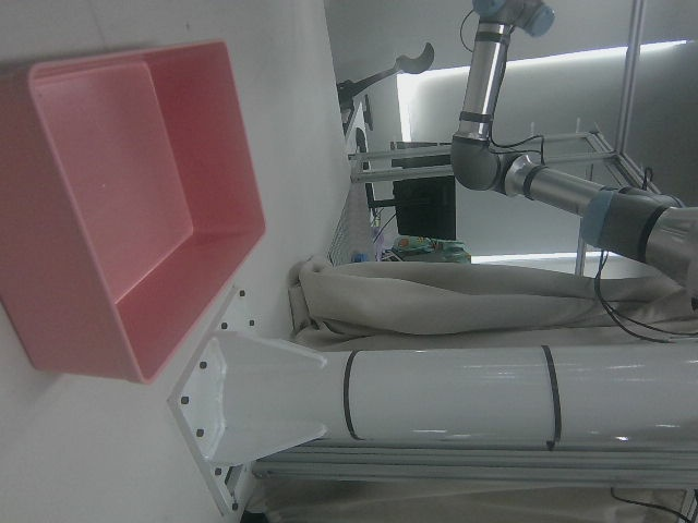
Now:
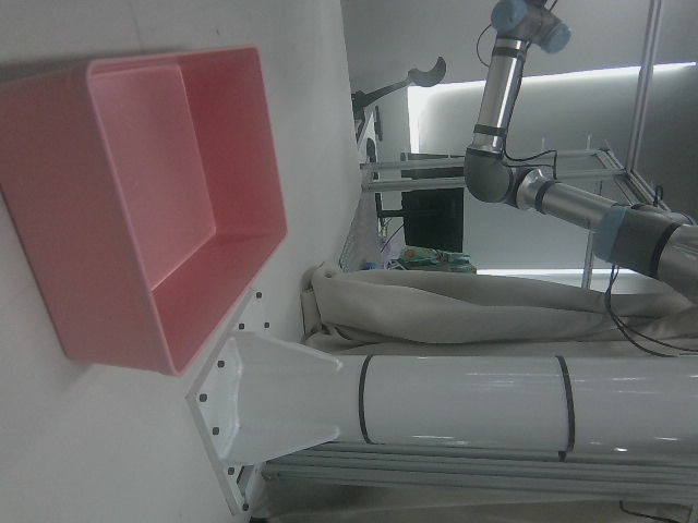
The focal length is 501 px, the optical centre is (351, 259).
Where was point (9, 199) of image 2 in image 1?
out of view
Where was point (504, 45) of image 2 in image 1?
[487, 29]
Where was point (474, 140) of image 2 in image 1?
[460, 127]
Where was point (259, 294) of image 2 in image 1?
[242, 293]
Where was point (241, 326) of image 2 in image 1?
[224, 325]
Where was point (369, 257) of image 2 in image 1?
[361, 248]
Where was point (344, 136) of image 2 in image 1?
[329, 128]
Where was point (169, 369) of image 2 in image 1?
[137, 377]
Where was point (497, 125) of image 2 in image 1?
[483, 112]
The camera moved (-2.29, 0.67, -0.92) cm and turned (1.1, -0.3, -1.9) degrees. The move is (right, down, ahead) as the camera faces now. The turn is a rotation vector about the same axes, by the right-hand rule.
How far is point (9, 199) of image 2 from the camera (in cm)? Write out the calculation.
Same point in image 1: out of view, so can't triangulate
Estimated depth ≈ 35.8 cm
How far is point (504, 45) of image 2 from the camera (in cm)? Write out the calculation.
Same point in image 1: (487, 29)
Lens distortion: small
Without the rotation = (487, 29) rotated by (-1.1, 0.3, 1.9) degrees = (496, 45)
Parallax in x = 496 − 504 = -8 px, too small to triangulate
Estimated depth ≈ 121.8 cm
